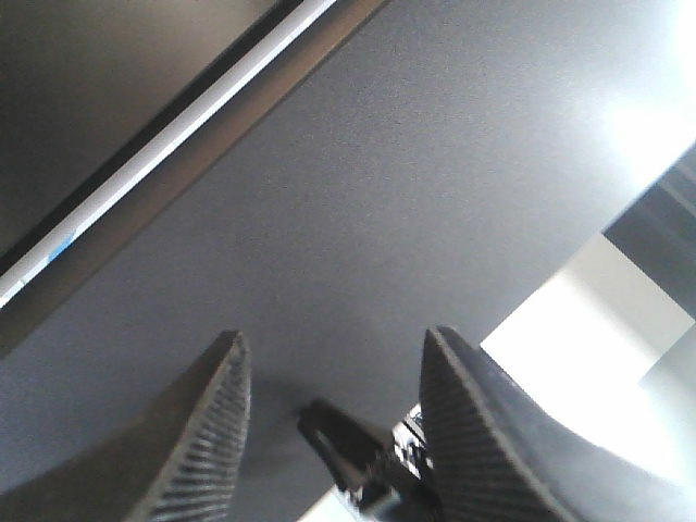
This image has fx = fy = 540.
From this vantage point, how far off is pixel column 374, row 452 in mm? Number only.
414
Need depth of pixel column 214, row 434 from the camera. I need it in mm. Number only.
88
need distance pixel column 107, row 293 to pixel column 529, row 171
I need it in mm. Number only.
394
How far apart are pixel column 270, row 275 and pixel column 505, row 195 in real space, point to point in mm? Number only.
254
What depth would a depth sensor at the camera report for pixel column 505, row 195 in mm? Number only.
514
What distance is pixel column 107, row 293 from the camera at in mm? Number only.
314
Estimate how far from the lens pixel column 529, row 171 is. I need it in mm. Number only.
521
